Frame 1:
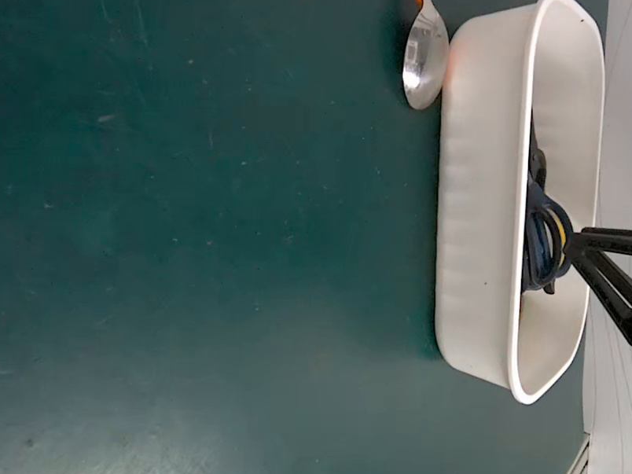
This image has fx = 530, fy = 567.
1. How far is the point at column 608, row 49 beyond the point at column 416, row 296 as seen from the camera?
30.5 centimetres.
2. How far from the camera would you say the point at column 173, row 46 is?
19.8 centimetres.
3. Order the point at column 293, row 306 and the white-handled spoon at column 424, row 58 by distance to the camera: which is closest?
The point at column 293, row 306.
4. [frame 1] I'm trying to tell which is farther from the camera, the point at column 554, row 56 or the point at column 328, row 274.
The point at column 554, row 56.
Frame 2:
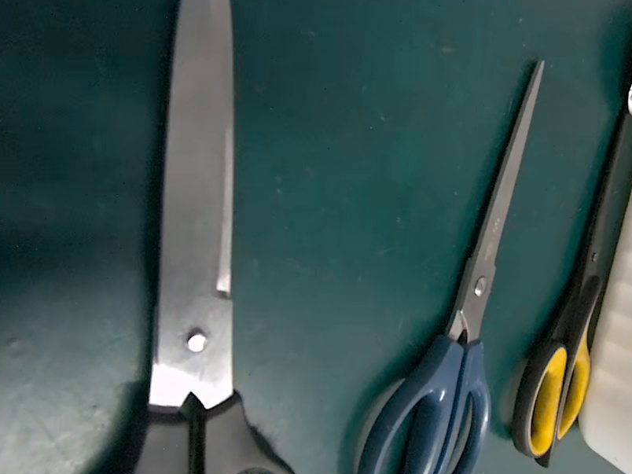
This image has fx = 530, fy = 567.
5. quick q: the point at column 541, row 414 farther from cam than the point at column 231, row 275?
Yep.
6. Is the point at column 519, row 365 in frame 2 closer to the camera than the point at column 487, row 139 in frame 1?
Yep.
